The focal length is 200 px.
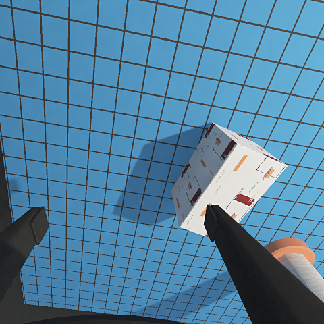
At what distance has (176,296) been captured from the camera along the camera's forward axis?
17.50 inches

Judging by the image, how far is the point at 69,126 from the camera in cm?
25.8

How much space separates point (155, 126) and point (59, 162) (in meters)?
0.15

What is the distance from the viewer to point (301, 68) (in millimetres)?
254

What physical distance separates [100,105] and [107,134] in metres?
0.04

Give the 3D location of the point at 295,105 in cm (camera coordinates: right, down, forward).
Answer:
(16.9, -7.2, 27.4)

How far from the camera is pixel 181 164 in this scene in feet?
0.98

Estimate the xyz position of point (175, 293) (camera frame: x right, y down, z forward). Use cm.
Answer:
(2.8, 28.8, 44.0)

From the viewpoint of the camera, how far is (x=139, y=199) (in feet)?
1.05

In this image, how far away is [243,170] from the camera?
0.711 ft

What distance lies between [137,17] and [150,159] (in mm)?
171

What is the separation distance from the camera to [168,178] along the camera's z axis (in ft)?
1.01

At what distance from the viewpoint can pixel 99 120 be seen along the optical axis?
0.848 feet

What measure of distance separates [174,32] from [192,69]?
45 mm

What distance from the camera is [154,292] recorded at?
17.03 inches

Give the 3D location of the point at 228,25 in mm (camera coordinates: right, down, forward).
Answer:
(72, -150, 226)
